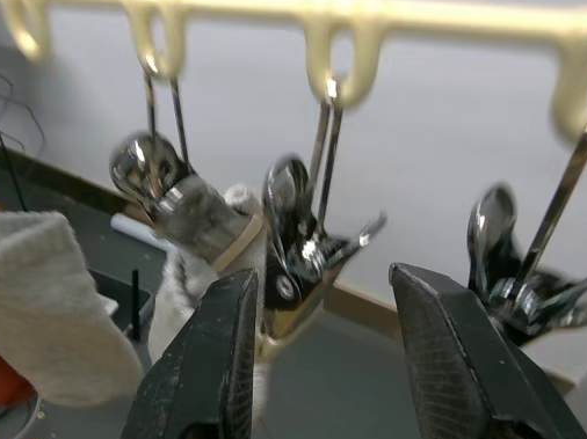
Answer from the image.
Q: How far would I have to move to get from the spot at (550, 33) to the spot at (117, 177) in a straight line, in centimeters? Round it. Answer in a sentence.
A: The distance of the spot at (550, 33) from the spot at (117, 177) is about 20 cm.
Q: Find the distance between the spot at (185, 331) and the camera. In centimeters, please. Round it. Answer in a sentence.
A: From where the picture was taken, the spot at (185, 331) is about 7 cm away.
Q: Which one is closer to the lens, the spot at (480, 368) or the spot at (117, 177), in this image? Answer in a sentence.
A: Depth-wise, of the spot at (480, 368) and the spot at (117, 177), the nearer is the spot at (480, 368).
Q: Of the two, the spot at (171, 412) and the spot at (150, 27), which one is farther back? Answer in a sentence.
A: From the camera's viewpoint, the farther of the spot at (171, 412) and the spot at (150, 27) is the spot at (150, 27).
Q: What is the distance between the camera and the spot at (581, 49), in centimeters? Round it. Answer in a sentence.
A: From the lens, the spot at (581, 49) is about 14 cm away.
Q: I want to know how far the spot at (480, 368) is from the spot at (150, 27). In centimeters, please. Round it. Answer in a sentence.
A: The Euclidean distance from the spot at (480, 368) to the spot at (150, 27) measures 18 cm.
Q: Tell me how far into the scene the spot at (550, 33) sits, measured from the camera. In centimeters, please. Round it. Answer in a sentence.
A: From the lens, the spot at (550, 33) is about 14 cm away.
